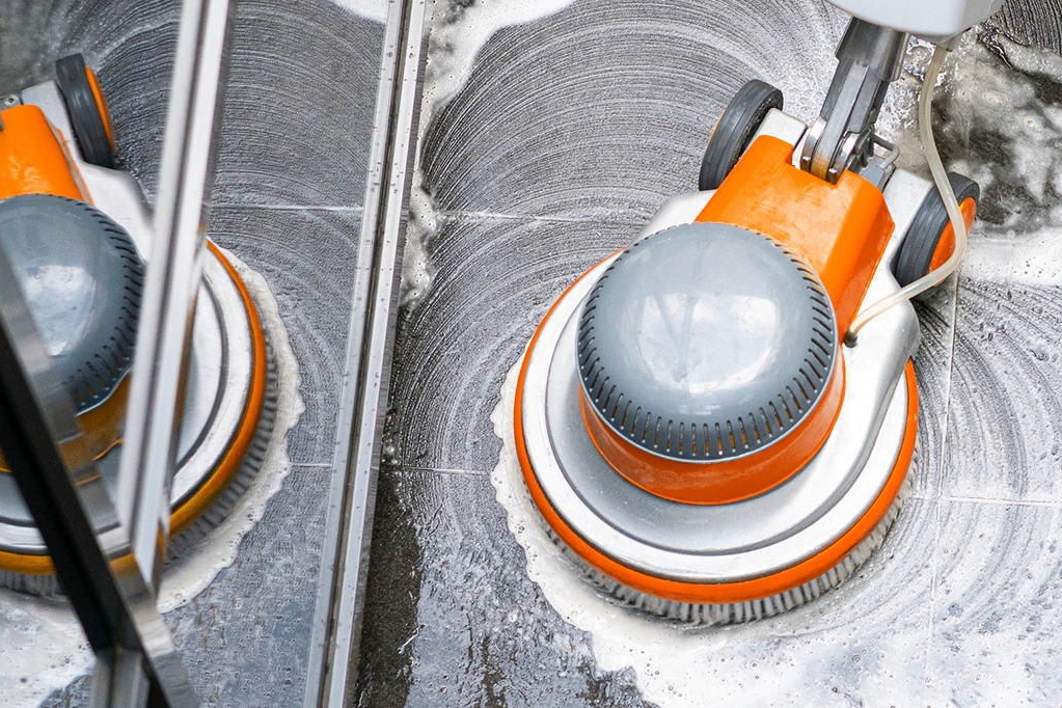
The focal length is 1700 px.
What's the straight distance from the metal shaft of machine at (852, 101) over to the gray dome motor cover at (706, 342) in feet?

roughly 1.1 feet

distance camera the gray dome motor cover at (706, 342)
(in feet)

roughly 5.2 feet

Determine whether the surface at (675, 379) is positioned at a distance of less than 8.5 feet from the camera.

yes

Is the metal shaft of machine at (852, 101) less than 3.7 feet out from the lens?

no

